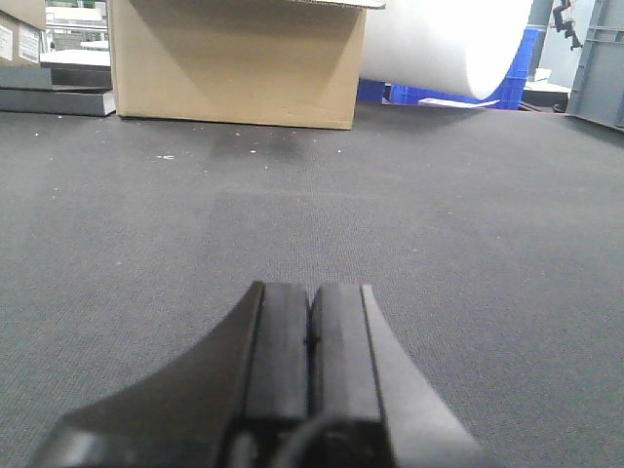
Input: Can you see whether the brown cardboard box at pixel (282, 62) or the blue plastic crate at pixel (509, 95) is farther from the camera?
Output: The blue plastic crate.
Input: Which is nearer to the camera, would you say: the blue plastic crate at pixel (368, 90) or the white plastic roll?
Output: The white plastic roll.
